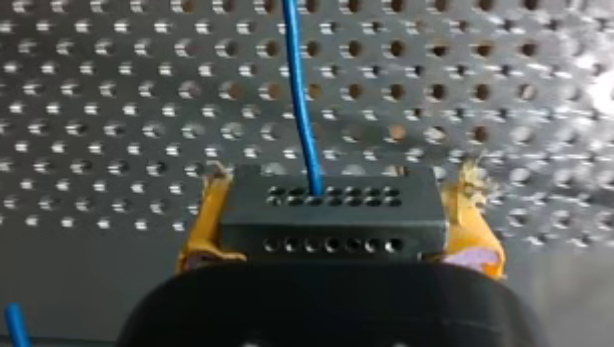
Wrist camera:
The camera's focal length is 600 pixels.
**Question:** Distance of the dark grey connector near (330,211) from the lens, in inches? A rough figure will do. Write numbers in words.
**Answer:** five inches

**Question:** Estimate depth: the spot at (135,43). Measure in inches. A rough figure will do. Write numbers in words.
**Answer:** twelve inches

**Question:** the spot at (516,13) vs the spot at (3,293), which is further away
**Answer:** the spot at (3,293)

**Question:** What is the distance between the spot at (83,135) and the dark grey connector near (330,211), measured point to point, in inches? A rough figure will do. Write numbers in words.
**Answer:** nine inches

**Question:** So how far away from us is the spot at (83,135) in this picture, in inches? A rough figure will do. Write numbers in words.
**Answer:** twelve inches

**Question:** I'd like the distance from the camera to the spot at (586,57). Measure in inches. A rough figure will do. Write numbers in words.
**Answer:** eleven inches

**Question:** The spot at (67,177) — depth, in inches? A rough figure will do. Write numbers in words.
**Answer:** thirteen inches

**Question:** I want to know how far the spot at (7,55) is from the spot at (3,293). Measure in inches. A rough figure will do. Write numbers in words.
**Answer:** five inches

